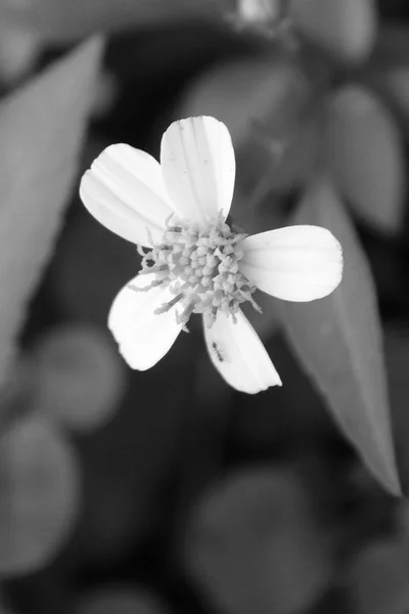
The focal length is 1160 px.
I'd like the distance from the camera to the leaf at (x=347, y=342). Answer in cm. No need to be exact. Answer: 12
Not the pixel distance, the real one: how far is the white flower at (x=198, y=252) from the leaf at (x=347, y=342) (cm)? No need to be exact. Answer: 2
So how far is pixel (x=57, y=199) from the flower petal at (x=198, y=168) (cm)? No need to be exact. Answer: 2
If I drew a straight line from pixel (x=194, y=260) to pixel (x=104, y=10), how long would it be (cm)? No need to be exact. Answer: 5
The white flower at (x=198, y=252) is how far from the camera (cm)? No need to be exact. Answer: 12
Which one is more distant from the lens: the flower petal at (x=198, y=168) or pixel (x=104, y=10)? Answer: pixel (x=104, y=10)
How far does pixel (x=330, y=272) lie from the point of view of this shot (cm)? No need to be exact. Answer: 11
